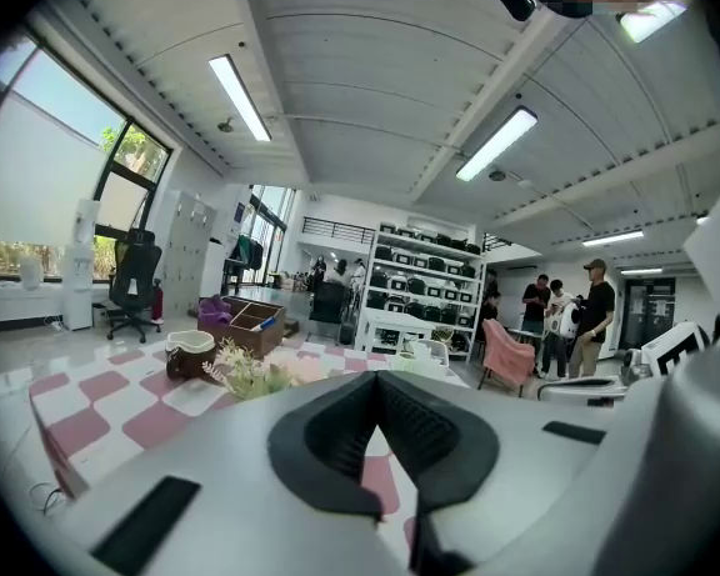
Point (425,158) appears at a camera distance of 7ft.
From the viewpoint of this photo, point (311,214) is 15ft away.
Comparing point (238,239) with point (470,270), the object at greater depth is point (238,239).
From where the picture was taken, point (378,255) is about 9ft away.
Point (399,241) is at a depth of 9ft.
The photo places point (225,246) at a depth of 12ft.
